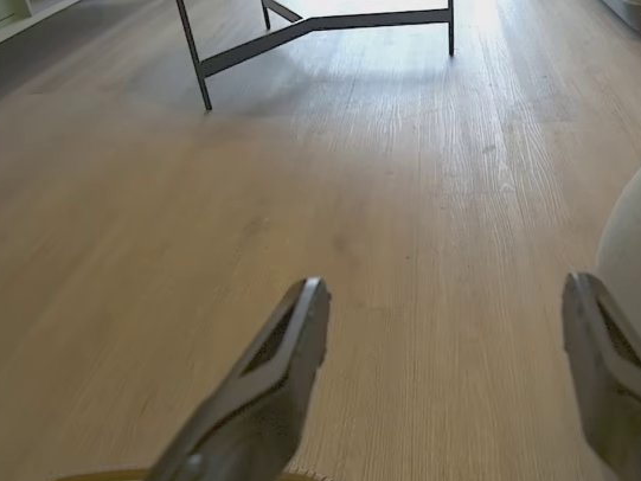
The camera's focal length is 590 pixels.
Does the spot at x=222, y=161 fall at a range of less than 8 ft from the camera? Answer in JSON. -> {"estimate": true}
Depth to the spot at x=472, y=364, please. In feet, please. Answer in JSON. -> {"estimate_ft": 2.4}
So how far away from us is the spot at x=97, y=267 in this picture, in feet? Answer in JSON. -> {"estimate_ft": 3.4}
Is the spot at x=638, y=140 at less than 2 ft from the camera? Answer in JSON. -> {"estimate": false}
What distance is the spot at x=582, y=57 from the camera at, in feet? Answer in JSON. -> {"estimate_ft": 4.8}
What distance is the spot at x=606, y=6 from the camera at, in feet? Answer in JSON. -> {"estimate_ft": 5.8}
